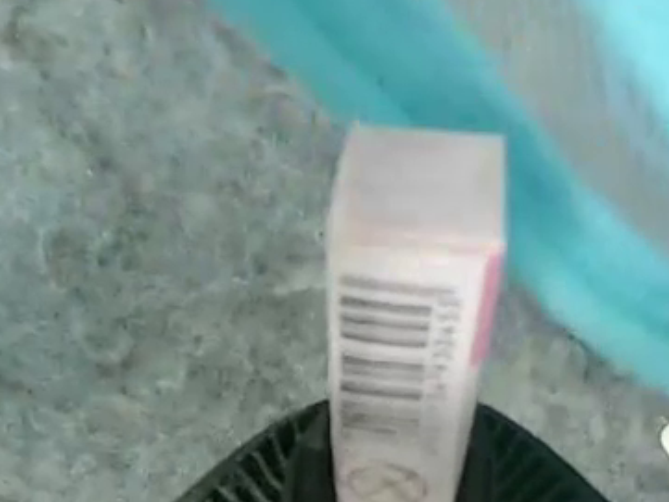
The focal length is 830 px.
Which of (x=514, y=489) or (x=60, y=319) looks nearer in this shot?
(x=514, y=489)

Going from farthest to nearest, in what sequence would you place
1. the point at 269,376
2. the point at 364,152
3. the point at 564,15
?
the point at 269,376 → the point at 564,15 → the point at 364,152

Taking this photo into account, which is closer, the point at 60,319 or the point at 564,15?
the point at 564,15

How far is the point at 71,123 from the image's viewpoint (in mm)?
206

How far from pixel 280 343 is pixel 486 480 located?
11.4 cm

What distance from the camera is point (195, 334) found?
225 mm

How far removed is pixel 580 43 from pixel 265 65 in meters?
0.071

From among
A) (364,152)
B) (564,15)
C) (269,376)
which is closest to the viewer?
(364,152)

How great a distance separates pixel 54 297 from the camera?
225mm

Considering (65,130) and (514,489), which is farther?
(65,130)

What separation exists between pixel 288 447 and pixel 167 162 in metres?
0.107

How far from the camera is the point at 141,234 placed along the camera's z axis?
215mm

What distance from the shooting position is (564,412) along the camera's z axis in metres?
0.221

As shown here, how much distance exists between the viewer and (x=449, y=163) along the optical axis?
3.79 inches

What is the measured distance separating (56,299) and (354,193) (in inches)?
6.04

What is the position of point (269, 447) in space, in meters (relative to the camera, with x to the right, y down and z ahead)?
(-0.009, 0.027, 0.118)

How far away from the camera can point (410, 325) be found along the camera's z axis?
9.8 cm

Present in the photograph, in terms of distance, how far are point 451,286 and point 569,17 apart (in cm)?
11.2

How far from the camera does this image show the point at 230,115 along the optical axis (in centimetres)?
20.1

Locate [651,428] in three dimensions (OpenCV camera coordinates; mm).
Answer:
(86, 49, 219)

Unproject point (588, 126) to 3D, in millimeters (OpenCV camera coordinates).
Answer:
(59, -29, 190)

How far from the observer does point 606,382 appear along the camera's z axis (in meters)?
0.216

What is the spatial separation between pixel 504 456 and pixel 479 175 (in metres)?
0.043
